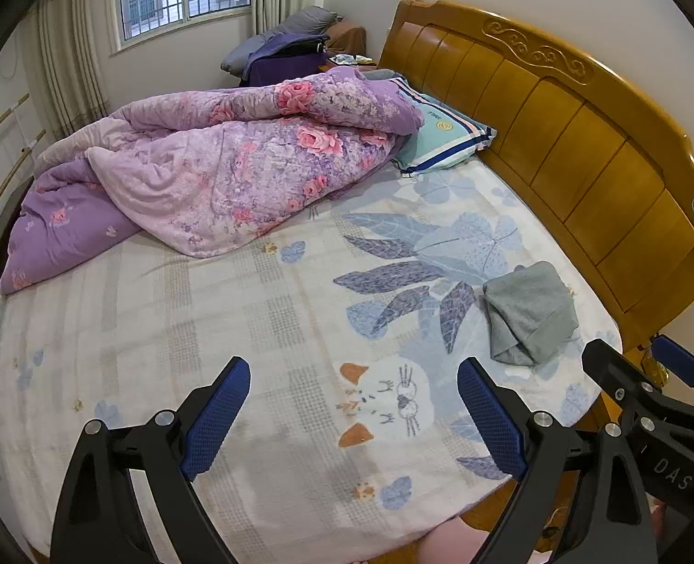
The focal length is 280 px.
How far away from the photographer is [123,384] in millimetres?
429

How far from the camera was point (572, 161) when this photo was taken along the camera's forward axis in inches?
22.89

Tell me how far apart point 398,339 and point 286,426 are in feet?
0.89

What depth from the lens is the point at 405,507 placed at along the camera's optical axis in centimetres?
37.1

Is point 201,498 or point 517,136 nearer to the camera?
point 201,498

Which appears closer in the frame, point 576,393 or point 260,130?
point 576,393

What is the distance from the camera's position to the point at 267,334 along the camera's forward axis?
20.94 inches

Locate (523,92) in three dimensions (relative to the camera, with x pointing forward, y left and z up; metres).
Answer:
(0.643, -0.576, 0.630)

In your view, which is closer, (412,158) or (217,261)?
(217,261)

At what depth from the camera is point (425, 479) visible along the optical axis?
1.313 ft

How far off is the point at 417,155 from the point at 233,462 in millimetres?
938

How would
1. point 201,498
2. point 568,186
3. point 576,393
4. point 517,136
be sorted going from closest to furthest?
point 201,498, point 576,393, point 568,186, point 517,136

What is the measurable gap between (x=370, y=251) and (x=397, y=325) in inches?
7.59

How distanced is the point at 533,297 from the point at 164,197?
3.100ft

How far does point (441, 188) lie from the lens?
2.630ft

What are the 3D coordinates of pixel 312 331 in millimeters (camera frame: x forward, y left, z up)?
(545, 67, -96)

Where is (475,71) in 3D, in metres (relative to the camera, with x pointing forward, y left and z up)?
(0.772, -0.478, 0.802)

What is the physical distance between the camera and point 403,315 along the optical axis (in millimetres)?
577

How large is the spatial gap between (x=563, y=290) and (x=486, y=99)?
72.4 cm

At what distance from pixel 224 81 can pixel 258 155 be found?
7.739 ft

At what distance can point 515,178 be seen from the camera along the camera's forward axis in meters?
0.81

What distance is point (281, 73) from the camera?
1.46m

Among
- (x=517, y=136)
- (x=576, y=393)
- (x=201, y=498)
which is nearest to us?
(x=201, y=498)
